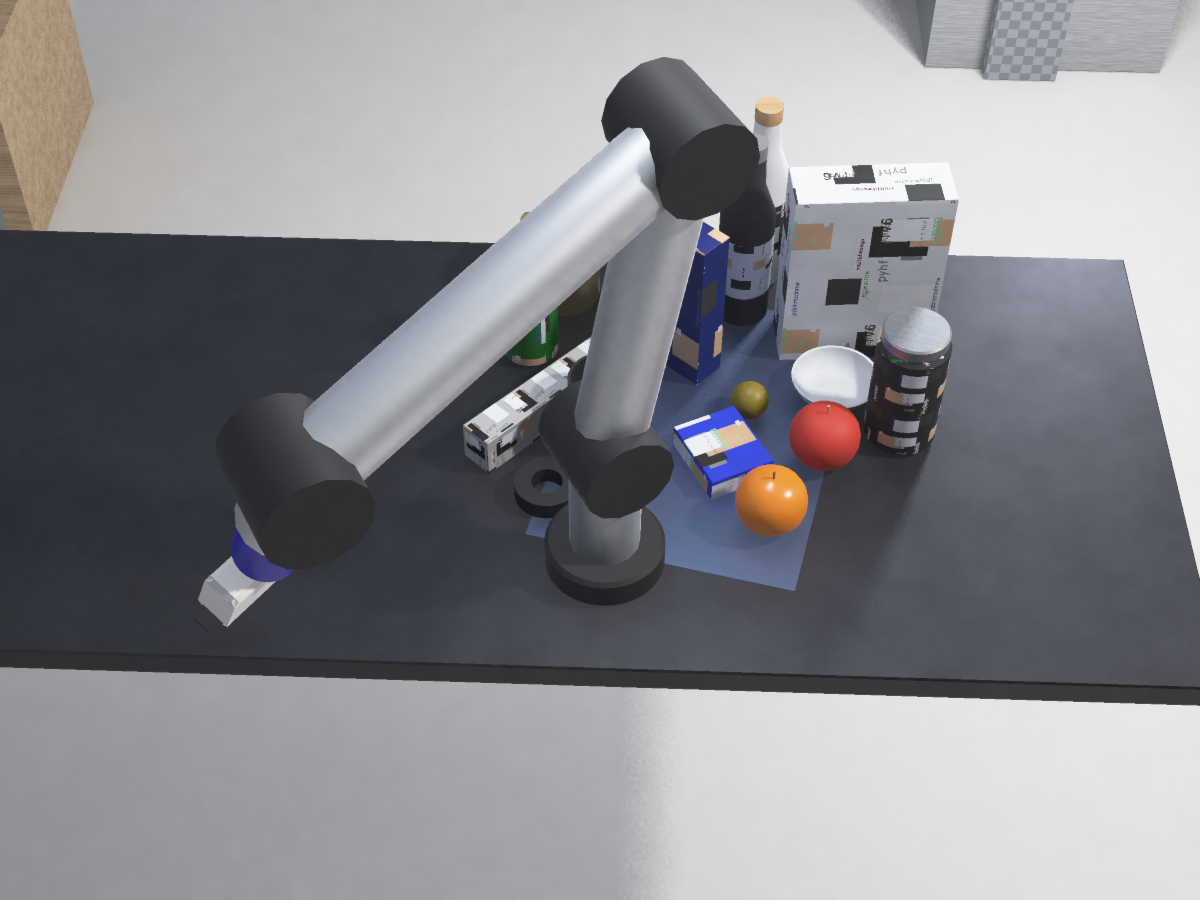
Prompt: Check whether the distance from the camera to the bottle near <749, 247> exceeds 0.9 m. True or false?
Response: true

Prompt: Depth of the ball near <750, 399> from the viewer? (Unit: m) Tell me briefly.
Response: Approximately 1.88 m.

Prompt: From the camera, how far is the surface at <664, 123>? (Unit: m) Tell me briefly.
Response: Approximately 1.38 m.

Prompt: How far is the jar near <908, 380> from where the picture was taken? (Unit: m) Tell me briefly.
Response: 1.78 m.

